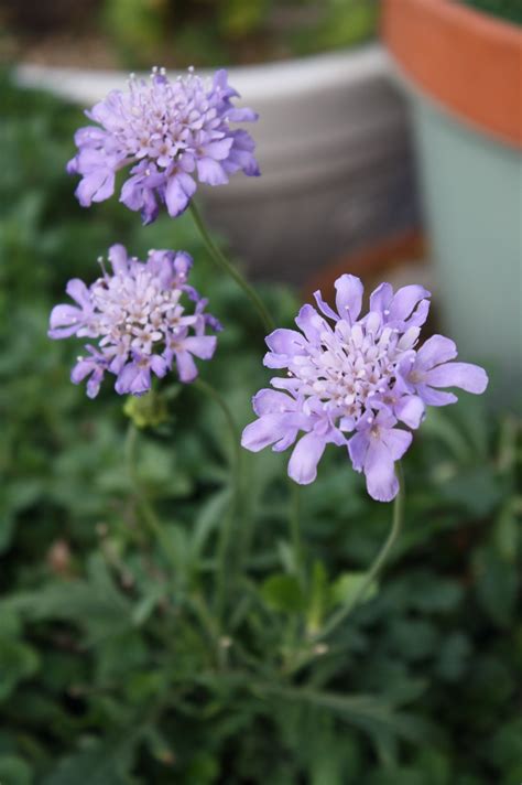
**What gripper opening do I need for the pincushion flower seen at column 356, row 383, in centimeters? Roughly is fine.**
About 5 cm

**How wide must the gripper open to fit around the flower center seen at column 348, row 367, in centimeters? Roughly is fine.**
About 2 cm

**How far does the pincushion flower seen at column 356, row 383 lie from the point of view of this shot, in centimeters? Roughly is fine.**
About 34 cm

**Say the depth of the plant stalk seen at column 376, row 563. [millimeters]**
About 390 mm

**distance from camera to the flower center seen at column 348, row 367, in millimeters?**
About 345 mm

